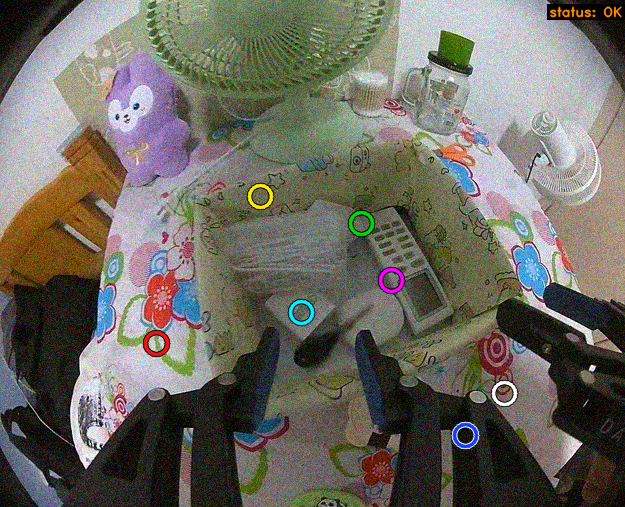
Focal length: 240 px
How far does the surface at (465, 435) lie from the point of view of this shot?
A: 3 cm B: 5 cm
B

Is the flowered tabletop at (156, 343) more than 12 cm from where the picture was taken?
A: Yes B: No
A

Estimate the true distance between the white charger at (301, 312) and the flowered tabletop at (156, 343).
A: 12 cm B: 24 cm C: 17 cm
C

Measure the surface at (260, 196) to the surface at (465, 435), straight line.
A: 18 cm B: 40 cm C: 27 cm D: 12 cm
A

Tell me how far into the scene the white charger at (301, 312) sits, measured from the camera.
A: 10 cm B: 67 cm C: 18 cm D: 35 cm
C

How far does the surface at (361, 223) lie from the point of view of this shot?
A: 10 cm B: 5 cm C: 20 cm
C

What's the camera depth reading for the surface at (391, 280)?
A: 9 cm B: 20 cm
B

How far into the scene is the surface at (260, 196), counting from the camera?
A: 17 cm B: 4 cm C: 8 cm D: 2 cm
A

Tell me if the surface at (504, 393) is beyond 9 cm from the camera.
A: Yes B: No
A

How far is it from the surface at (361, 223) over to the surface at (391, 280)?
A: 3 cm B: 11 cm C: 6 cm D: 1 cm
C

